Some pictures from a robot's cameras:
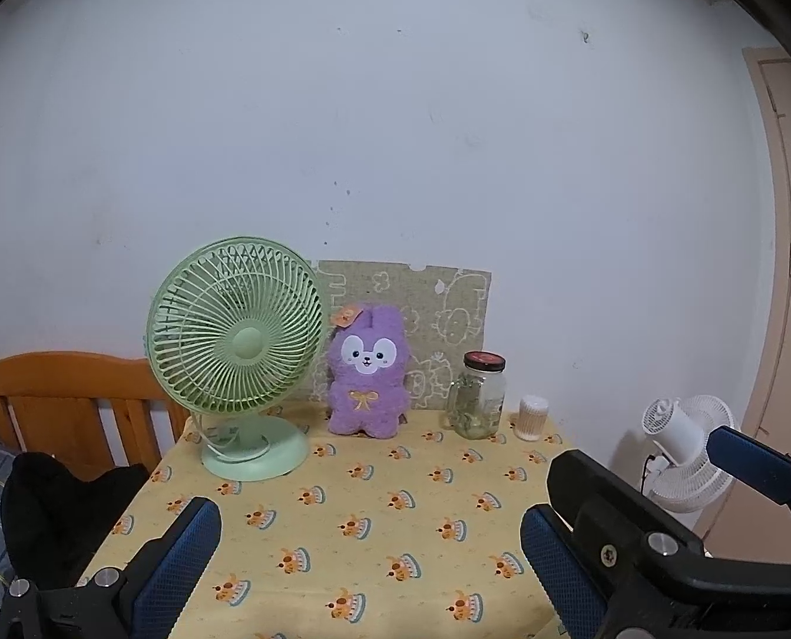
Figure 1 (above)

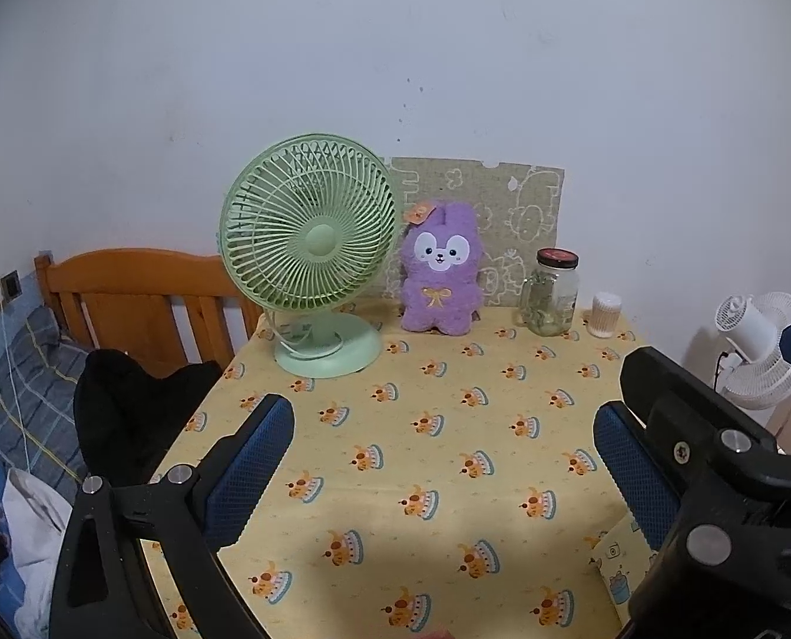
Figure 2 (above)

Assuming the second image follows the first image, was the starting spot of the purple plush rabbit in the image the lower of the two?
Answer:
yes
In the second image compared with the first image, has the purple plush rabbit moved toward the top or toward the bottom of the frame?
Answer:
toward the top
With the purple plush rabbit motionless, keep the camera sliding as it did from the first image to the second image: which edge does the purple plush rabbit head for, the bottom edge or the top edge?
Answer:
the top edge
